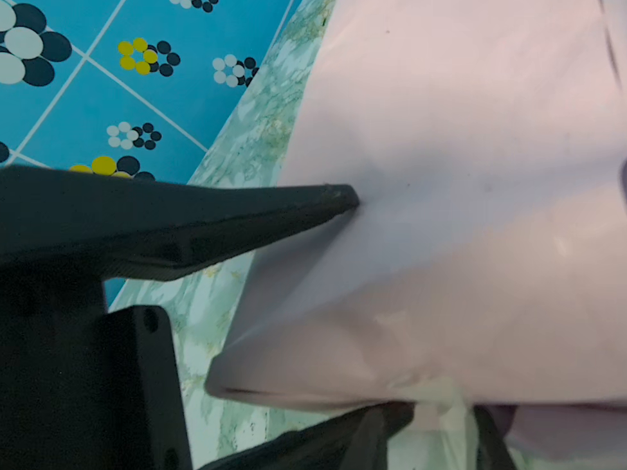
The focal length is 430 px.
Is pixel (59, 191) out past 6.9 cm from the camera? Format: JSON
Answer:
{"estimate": true}
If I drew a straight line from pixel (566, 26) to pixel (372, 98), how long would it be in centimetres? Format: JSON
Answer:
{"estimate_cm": 7.2}
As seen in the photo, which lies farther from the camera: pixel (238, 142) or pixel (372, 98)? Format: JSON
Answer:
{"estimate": "pixel (238, 142)"}
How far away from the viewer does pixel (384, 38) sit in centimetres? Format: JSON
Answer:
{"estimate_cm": 14.7}
